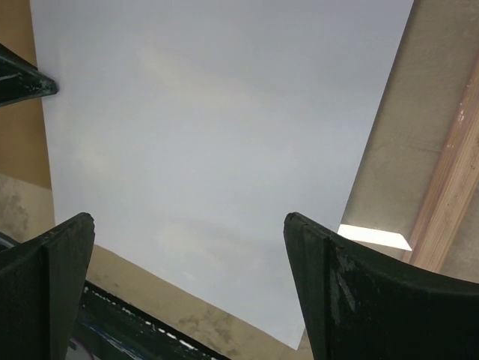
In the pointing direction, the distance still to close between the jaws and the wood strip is 6.1cm.
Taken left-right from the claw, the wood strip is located 16.7cm right.
